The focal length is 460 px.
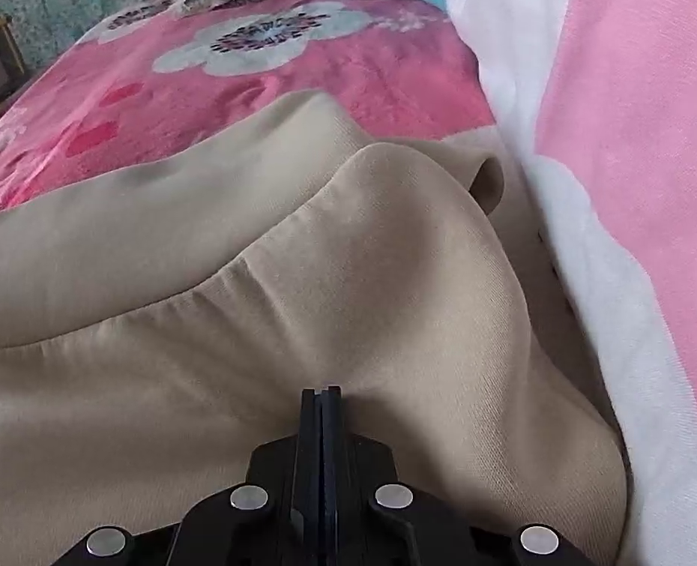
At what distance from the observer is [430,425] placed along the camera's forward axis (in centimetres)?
10.9

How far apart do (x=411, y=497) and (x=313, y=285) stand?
0.221 ft

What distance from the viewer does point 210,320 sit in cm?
13.3

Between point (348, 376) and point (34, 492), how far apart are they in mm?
96

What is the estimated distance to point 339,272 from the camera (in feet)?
0.43

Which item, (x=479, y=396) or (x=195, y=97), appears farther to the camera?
(x=195, y=97)

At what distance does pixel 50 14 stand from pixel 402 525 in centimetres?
247.3

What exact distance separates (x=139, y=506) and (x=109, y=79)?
1.737ft

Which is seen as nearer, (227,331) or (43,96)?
(227,331)

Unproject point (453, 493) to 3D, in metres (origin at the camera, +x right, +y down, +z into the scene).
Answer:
(0.025, 0.048, 0.099)

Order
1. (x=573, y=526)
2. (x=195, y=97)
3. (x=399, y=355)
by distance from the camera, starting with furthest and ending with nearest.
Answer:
1. (x=195, y=97)
2. (x=399, y=355)
3. (x=573, y=526)

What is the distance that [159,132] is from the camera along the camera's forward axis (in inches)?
12.95

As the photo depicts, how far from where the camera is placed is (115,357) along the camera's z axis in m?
0.13

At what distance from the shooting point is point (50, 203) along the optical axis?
0.643 ft

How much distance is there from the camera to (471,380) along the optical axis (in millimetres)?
108

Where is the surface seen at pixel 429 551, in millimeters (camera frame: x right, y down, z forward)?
(13, 42, 64)

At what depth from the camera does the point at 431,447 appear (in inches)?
4.20

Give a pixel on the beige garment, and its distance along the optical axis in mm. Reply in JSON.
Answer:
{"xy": [176, 328], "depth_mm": 132}
